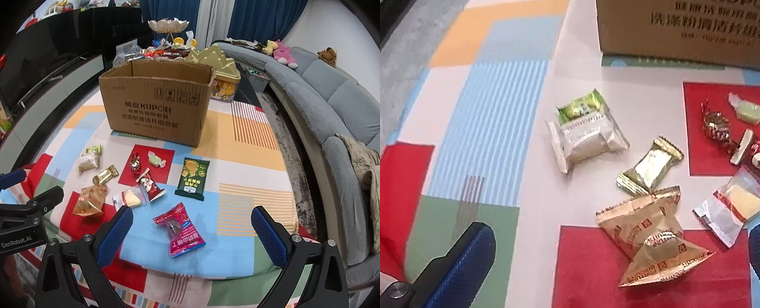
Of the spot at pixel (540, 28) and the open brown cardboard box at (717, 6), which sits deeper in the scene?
The spot at pixel (540, 28)

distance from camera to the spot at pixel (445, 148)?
30.7 cm

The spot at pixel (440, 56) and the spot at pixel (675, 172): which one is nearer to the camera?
The spot at pixel (675, 172)

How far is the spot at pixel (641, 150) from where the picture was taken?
26.7 cm

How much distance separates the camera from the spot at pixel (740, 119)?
26.1 cm

